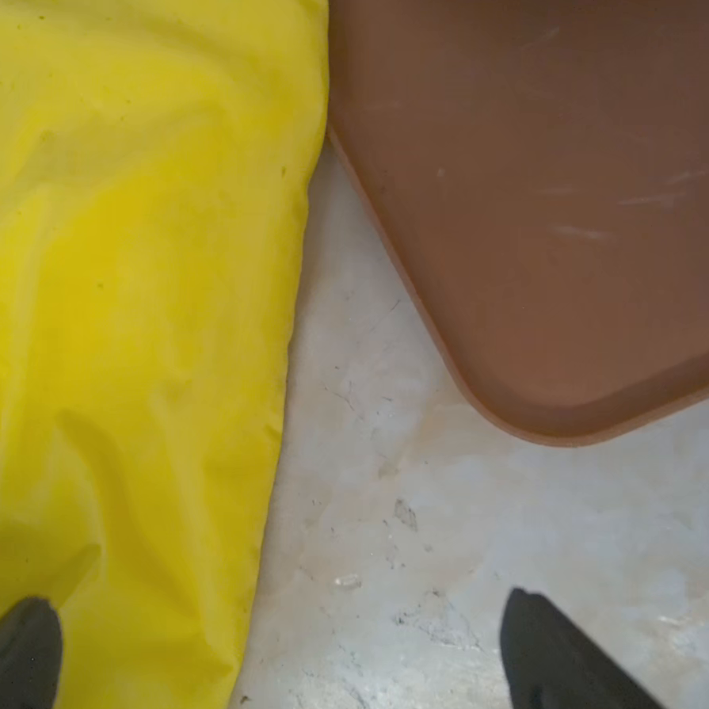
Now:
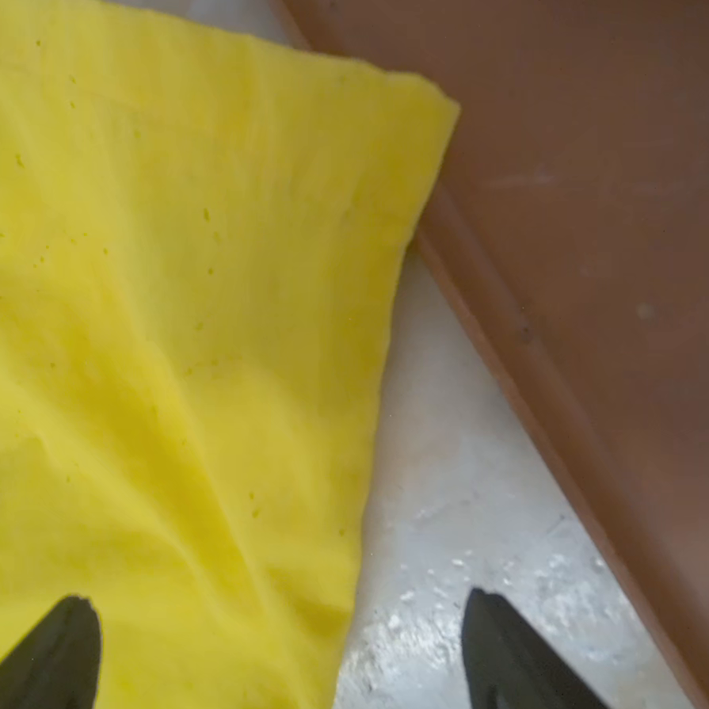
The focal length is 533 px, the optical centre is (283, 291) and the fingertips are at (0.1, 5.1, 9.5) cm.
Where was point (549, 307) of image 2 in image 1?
[395, 174]
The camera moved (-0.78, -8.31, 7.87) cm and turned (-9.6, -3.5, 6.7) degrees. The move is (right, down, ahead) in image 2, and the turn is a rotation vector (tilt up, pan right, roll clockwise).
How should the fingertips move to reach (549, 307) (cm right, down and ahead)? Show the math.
In image 1: (395, 174)
Lens distortion: small
Corrected for the turn = (395, 174) rotated by (9.6, 3.5, -6.7) degrees = (416, 58)
Shift in y = 58 - 307 = -249 px
Pixels from centre = 58 - 291 = -233 px
Depth = (focal length * move down - pixels from centre * move ahead) / shift = (533 * (-8.31) - (-233) * 7.87) / (-249) = (-4429.23 - (-1833.71)) / (-249) = -2595.52 / (-249) = 10.4 cm
Right of the camera = (x - centre x) * depth / focal length = (549 - 283) * 10.4 / 533 = 5.2 cm
Down from the camera = (y - centre y) * depth / focal length = (307 - 291) * 10.4 / 533 = 0.3 cm
From the fingertips = (right, down, depth) - fingertips = (5.2, 0.3, 10.4) - (0.1, 5.1, 9.5) = (5.1, -4.8, 0.9) cm
Between the fingers? no
